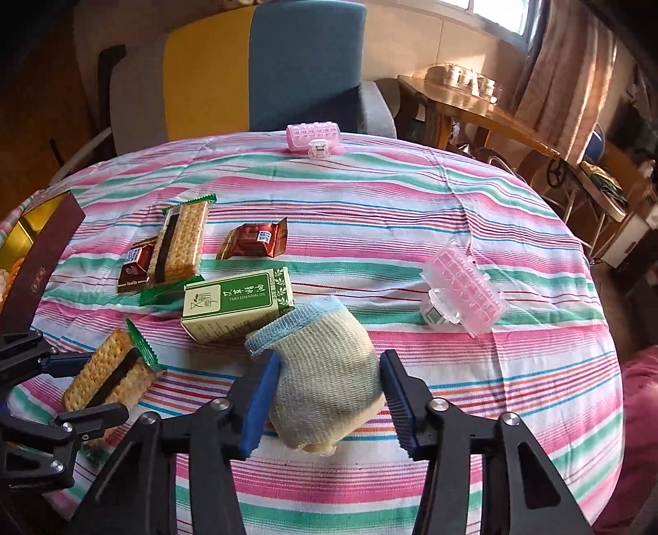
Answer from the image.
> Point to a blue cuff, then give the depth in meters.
column 324, row 374, 0.111 meters
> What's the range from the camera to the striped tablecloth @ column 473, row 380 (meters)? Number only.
0.148
